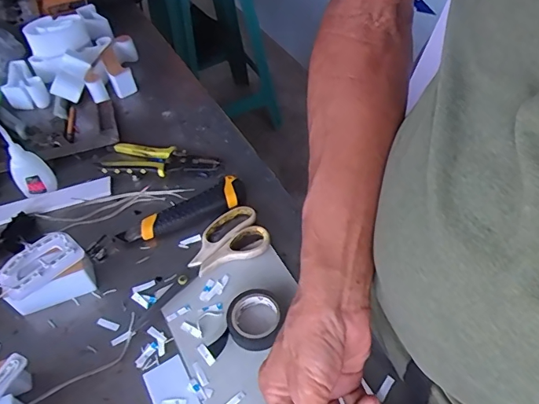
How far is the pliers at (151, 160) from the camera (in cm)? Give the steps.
Edge pixels: (99, 159), (219, 167)
True size across the view ≈ 16.6 cm
Apparent size = √((219 - 99)² + (167 - 159)²) = 120 px
Focal length ≈ 450 px
Depth = focal length × true size / apparent size = 450 × 16.6 / 120 = 62.3 cm
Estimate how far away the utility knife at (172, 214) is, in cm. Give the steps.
Edge pixels: (124, 241), (241, 181)
True size across the view ≈ 16.3 cm
Apparent size = √((241 - 124)² + (241 - 181)²) = 131 px
Depth = focal length × true size / apparent size = 450 × 16.3 / 131 = 56.0 cm
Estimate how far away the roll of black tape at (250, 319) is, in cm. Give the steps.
Edge pixels: (253, 289), (215, 358)
True size across the view ≈ 7.9 cm
Apparent size = √((253 - 215)² + (358 - 289)²) = 79 px
Depth = focal length × true size / apparent size = 450 × 7.9 / 79 = 45.0 cm
